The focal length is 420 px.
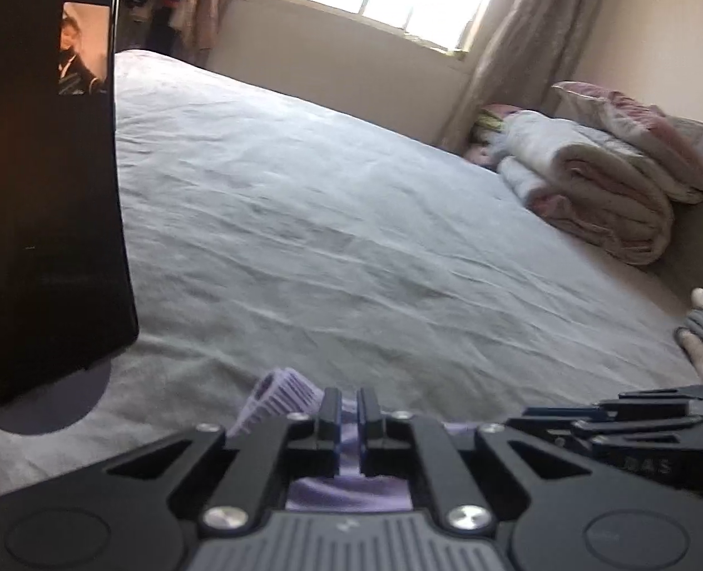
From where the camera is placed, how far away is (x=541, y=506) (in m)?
0.059

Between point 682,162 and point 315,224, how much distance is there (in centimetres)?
123.2

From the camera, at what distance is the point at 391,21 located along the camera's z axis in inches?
89.98

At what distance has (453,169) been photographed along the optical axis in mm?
1191

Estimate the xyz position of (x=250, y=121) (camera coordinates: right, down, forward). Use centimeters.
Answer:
(-20.6, -33.8, 79.2)

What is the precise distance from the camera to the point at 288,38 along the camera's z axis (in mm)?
2194

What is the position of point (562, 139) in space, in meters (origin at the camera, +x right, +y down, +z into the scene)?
(0.611, -0.426, 1.042)

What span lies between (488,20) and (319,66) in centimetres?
110.6

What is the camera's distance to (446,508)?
6.1 centimetres

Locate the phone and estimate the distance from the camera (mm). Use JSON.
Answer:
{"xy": [27, 174], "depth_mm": 109}

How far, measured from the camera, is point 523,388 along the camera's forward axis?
0.308 metres

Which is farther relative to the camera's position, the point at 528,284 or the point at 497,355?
the point at 528,284

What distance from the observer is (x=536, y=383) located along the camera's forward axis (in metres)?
0.320

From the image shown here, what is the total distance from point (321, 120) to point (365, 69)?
148.7 centimetres

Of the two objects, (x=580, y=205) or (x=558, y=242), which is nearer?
(x=558, y=242)

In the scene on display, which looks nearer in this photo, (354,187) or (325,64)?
(354,187)

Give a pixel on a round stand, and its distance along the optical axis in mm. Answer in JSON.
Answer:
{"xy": [38, 408], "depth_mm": 147}

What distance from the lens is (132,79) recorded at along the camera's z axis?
0.865m

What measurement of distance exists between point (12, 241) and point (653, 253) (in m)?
1.426
